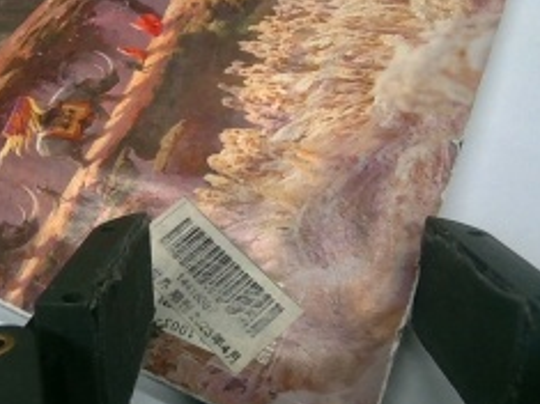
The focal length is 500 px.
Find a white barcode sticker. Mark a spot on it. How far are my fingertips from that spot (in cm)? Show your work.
Where the fingertips would meet: pixel (282, 265), depth: about 11.2 cm
White barcode sticker: pixel (221, 281), depth: about 10.1 cm
Ahead = object depth - fingertip depth = 10.1 - 11.2 = -1.1 cm
Right of the fingertips: about -1.3 cm
Down from the fingertips: about 0.3 cm
Straight-line distance = sqrt(ahead^2 + right^2 + down^2) = sqrt((-1.1)^2 + (-1.3)^2 + 0.3^2) = 1.7 cm
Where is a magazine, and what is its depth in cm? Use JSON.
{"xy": [217, 134], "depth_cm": 12.4}
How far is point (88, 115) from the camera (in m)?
0.130
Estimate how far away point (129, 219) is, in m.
0.095
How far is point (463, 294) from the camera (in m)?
0.080
